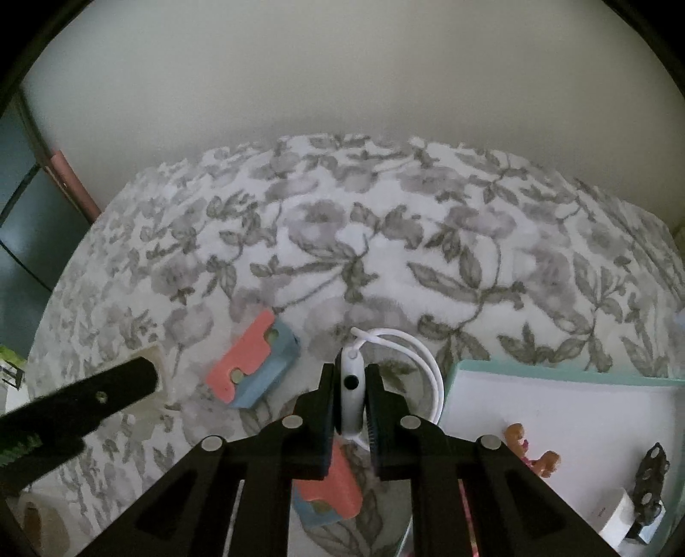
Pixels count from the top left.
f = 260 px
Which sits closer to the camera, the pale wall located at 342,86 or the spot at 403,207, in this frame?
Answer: The spot at 403,207.
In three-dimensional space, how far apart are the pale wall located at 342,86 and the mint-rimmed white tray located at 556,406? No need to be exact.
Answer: 18 inches.
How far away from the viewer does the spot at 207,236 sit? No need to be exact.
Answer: 11 inches.
